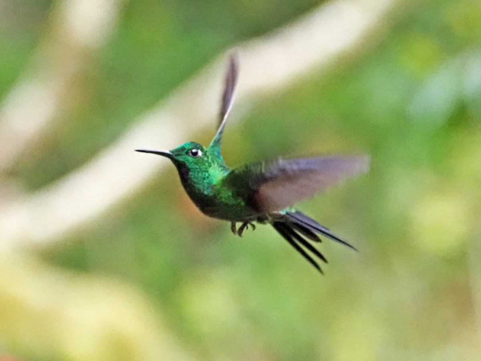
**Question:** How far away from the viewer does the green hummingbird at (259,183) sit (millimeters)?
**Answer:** about 383 millimeters

